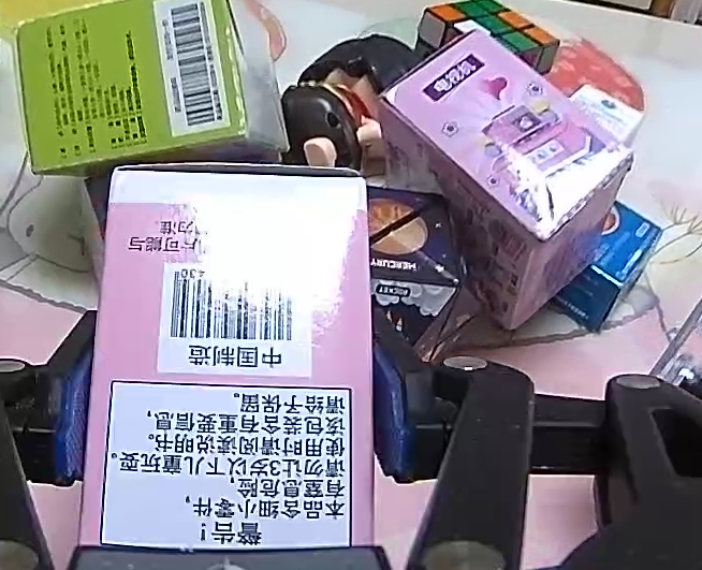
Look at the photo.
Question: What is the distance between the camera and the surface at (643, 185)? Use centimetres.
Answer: about 38.1 centimetres

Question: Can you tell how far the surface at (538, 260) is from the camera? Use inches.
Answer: about 8.2 inches

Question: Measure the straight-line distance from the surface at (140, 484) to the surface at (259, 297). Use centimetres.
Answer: about 3.3 centimetres

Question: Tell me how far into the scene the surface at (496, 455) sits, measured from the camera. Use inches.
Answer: about 3.3 inches

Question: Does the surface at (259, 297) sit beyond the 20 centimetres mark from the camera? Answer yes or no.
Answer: no

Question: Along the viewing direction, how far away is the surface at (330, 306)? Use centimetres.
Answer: about 12.0 centimetres

